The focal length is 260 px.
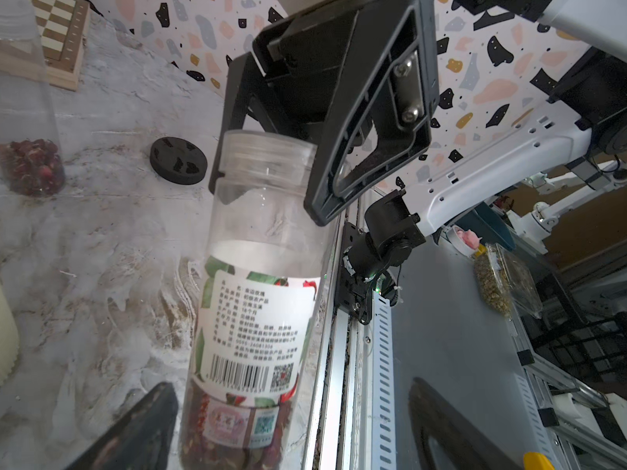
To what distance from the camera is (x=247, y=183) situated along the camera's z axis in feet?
0.380

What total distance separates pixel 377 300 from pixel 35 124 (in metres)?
0.500

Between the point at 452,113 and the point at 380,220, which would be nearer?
the point at 380,220

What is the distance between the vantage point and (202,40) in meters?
0.582

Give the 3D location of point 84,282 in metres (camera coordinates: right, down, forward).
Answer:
(-0.246, 0.048, 0.263)

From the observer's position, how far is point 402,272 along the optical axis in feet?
1.921

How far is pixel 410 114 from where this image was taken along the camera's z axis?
0.426 feet

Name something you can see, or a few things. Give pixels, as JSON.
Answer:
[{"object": "jar", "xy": [259, 322]}]

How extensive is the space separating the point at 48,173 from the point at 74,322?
15.4 centimetres

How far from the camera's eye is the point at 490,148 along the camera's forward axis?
14.73 inches

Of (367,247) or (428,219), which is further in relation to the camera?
(367,247)

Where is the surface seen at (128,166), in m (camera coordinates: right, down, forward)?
(-0.274, -0.094, 0.372)

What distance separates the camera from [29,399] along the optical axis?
0.643 feet

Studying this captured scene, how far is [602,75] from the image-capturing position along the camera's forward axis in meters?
0.319

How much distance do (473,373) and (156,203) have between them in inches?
24.19

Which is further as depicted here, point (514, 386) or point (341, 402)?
point (514, 386)

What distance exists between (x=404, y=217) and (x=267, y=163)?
32.7 cm

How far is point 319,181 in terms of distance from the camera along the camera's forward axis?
109mm
